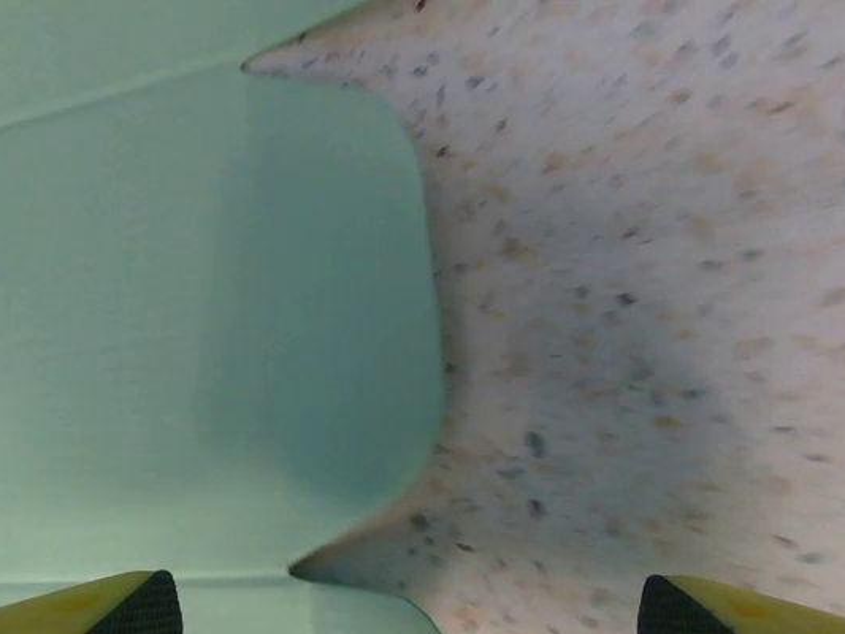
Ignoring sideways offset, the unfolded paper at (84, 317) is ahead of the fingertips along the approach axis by 5.9 centimeters.
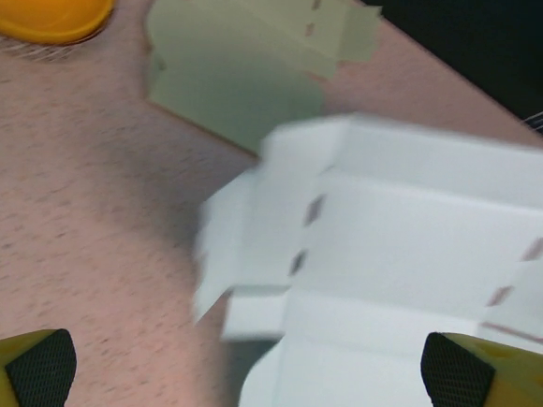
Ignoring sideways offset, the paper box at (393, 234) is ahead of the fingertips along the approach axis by 14.0 centimeters.
